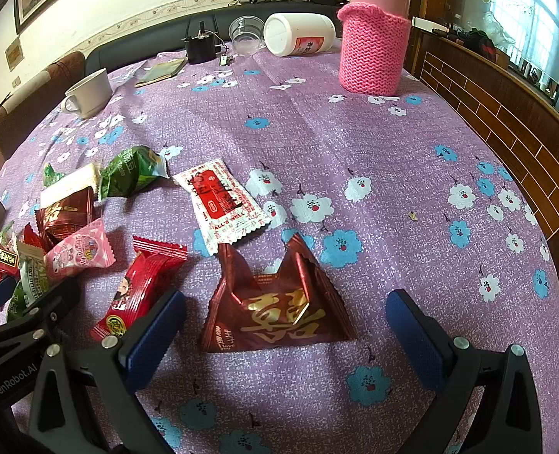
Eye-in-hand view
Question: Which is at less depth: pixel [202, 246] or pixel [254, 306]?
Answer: Pixel [254, 306], by the look of it.

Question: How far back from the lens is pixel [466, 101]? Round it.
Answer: Estimated at 0.59 meters.

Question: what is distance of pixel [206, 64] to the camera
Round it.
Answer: I'd say 0.34 meters.

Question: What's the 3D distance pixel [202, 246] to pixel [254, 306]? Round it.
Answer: Best guess: 0.06 meters.

